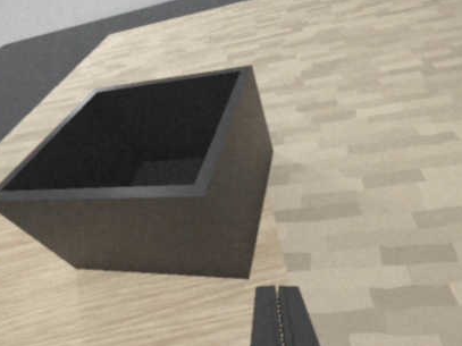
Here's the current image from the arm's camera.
Prompt: Project the fingertip-to-bin at [150, 152] vector onto the approach axis: how long is it?
Response: 8.1 inches.

Prompt: I'm trying to aim at the spot at pixel [377, 150] — tell me the sideways and up/down shift.
Response: Right 3.9 inches and up 0.1 inches.

Prompt: What lateral and vertical jog brings the TCP onto the line toward the spot at pixel [428, 65]?
Response: Right 7.2 inches and up 2.5 inches.

Prompt: Estimate the distance from the fingertips to the spot at pixel [133, 273].
Response: 6.0 inches.

Prompt: How deep is the spot at pixel [377, 150] relative to the fingertips, in the gripper's pointing direction?
Response: 6.1 inches.

